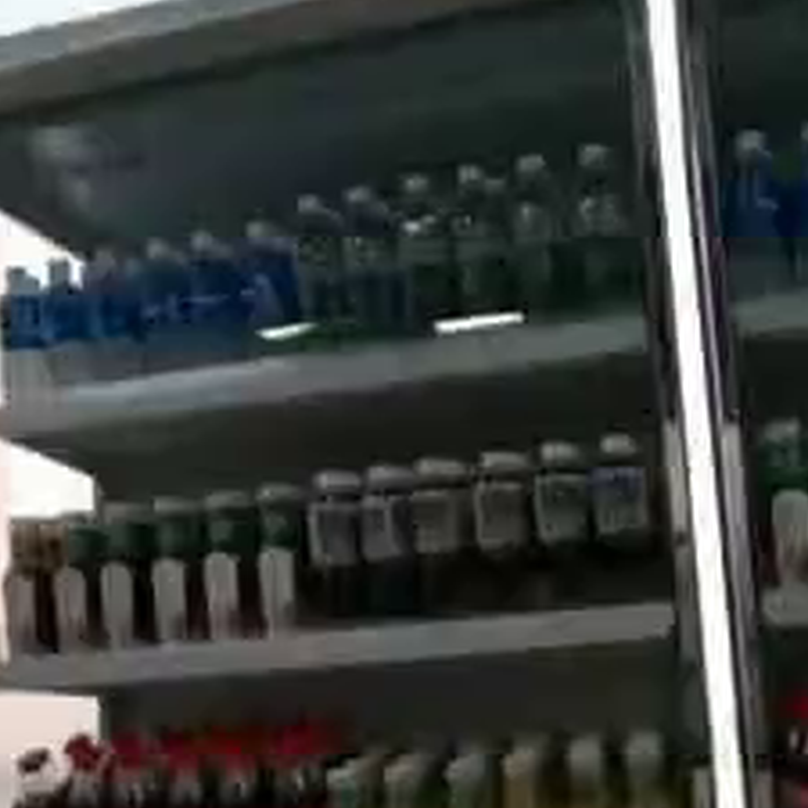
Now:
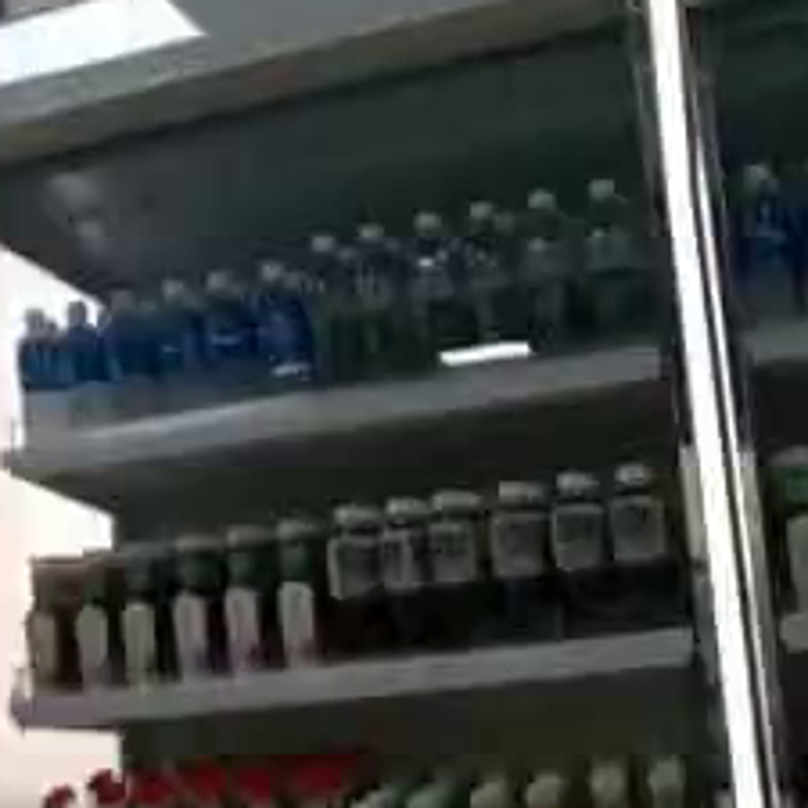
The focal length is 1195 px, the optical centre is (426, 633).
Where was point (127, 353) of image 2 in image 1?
[109, 313]
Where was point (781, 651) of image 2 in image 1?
[762, 627]
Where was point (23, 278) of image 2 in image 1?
[5, 234]
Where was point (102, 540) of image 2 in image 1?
[82, 501]
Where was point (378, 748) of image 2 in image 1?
[357, 716]
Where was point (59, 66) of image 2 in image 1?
[44, 16]
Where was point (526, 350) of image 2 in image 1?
[516, 318]
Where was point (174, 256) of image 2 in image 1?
[159, 214]
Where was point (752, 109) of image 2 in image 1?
[746, 76]
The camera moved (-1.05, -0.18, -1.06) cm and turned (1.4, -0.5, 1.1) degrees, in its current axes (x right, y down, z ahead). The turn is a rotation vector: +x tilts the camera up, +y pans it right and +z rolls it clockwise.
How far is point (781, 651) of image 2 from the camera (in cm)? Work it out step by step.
Same point in image 1: (762, 627)
Lens distortion: small
With the camera's turn undone = (762, 627) rotated by (-1.4, 0.5, -1.1) degrees = (773, 650)
Disparity in x = 773 − 781 = -8 px, too small to triangulate
Depth by eye ≈ 124.9 cm
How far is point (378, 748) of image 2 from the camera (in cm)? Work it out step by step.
Same point in image 1: (357, 716)
Lens distortion: small
With the camera's turn undone = (357, 716) rotated by (-1.4, 0.5, -1.1) degrees = (369, 747)
Disparity in x = 369 − 378 = -9 px, too small to triangulate
Depth by eye ≈ 179.4 cm
